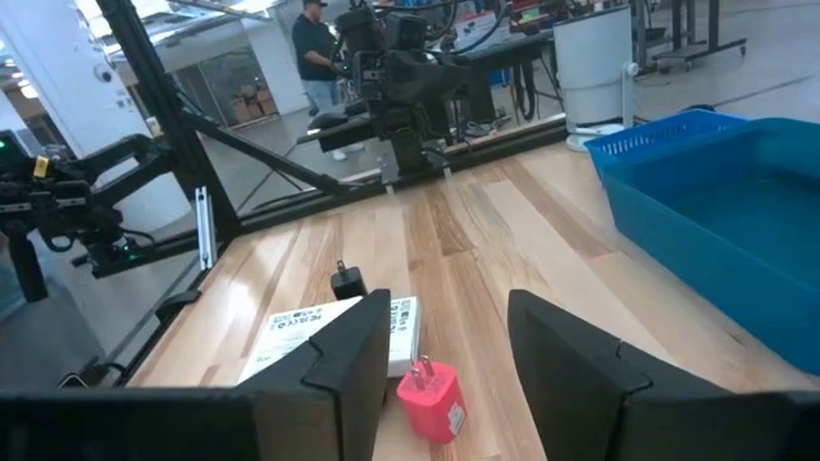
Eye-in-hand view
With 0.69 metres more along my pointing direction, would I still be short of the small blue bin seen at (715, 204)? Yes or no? no
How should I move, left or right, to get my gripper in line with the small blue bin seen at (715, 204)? right
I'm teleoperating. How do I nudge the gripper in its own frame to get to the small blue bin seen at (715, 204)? right by 0.306 metres, down by 0.068 metres and forward by 0.317 metres
